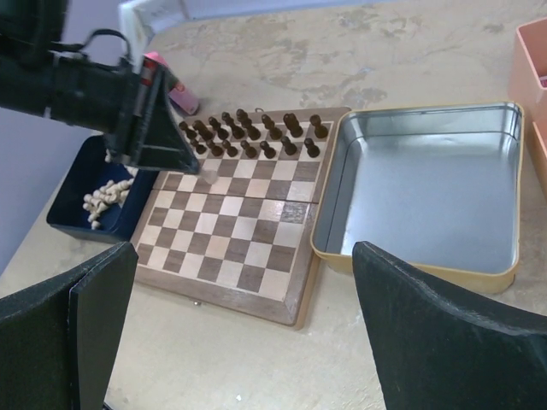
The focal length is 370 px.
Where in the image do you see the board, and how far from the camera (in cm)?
[220,295], 44.1 cm

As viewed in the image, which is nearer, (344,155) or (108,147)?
(108,147)

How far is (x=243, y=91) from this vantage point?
63.4 centimetres

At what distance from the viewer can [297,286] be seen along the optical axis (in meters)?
0.406

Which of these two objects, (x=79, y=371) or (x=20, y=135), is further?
(x=20, y=135)

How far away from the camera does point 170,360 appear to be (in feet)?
1.491

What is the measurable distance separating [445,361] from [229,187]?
1.455 feet

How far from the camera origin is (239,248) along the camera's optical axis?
458 mm

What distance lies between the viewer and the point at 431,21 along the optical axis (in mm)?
536

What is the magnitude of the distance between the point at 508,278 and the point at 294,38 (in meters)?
0.502

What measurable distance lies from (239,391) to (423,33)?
524 millimetres

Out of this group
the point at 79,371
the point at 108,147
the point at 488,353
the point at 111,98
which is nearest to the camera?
the point at 488,353

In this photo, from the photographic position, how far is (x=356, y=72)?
549 millimetres

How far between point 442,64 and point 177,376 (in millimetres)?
518

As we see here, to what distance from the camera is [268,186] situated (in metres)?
0.484

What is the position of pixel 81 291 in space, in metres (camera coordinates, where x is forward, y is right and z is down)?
(0.097, -0.052, 0.024)

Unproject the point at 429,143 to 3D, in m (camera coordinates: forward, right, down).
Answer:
(0.447, 0.181, -0.072)

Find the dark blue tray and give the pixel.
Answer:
[70,218]

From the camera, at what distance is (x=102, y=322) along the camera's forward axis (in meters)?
0.111
